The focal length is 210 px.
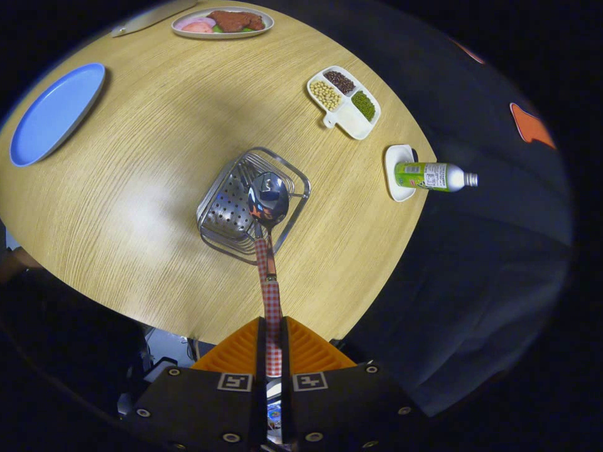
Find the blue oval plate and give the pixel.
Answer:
[54, 114]

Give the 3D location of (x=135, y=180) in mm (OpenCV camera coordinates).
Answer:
(-199, -68, 187)

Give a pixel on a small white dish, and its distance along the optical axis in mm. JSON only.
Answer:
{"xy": [393, 159], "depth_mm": 381}

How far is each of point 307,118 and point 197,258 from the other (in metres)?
0.29

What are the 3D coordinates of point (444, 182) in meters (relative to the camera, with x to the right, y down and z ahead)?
(0.261, -0.090, 0.298)

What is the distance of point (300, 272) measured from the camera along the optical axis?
0.34 metres

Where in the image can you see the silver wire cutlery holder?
(228, 209)

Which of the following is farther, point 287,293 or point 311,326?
point 311,326

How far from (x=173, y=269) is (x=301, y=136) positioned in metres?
0.29

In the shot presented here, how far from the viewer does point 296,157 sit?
289 mm

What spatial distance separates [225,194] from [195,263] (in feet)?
0.37

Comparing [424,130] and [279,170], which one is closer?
[279,170]

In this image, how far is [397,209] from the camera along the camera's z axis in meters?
0.43

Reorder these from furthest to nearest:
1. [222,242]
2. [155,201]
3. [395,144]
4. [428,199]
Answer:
[428,199], [395,144], [222,242], [155,201]

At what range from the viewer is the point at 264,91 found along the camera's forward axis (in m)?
0.24

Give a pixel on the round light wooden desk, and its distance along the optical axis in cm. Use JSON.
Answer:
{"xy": [142, 207], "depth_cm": 19.8}

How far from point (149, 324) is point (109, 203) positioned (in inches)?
8.61

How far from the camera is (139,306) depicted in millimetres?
208

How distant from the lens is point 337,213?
349mm

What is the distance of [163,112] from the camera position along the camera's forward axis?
0.600 feet

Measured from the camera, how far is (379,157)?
1.212 ft
